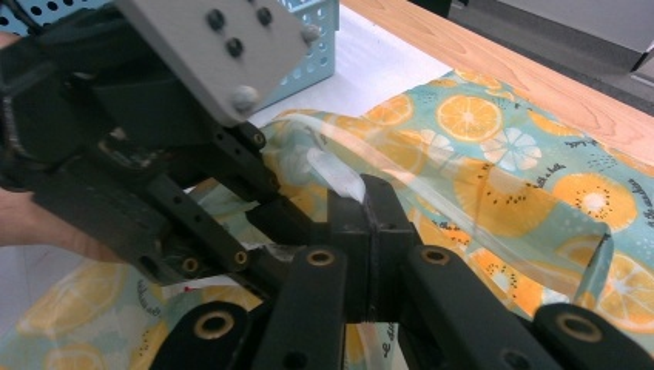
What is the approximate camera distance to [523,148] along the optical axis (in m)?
0.254

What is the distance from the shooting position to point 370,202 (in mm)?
95

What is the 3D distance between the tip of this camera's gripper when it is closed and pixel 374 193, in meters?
0.011

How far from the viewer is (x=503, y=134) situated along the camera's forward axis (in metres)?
0.264

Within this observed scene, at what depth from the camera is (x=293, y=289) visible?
6.2 cm

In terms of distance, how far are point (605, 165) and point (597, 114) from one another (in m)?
0.106

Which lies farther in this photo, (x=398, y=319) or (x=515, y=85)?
(x=515, y=85)

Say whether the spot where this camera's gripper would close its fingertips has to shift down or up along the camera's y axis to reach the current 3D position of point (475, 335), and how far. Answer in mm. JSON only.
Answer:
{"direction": "down", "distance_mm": 17}

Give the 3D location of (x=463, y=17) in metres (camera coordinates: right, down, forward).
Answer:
(0.664, -0.809, 1.614)

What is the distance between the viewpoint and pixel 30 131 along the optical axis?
0.288 ft

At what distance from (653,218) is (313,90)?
271 mm

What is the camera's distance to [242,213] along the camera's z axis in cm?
19.6

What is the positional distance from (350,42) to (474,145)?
7.55 inches

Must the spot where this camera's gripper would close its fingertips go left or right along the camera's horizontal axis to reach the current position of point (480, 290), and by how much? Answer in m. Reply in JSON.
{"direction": "right", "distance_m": 0.020}

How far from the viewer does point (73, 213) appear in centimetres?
10.2

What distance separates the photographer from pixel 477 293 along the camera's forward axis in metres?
0.061

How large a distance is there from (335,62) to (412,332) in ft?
0.964

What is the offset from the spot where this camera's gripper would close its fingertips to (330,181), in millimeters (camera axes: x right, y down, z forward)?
(-7, -8, 5)

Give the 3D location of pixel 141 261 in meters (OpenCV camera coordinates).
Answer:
(-0.055, 0.023, 0.099)

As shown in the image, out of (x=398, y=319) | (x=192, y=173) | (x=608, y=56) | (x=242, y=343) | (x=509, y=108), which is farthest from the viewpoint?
(x=608, y=56)

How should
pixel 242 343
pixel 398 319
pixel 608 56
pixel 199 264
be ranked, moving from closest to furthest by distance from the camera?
pixel 242 343, pixel 398 319, pixel 199 264, pixel 608 56

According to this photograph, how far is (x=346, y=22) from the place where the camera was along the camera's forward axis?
0.401 m

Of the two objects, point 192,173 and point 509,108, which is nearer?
point 192,173

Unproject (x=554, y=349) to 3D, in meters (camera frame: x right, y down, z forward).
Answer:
(0.037, 0.027, 0.055)

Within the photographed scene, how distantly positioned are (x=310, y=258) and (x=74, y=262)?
0.241m

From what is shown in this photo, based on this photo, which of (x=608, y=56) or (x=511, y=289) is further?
(x=608, y=56)

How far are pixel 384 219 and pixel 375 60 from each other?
30.2cm
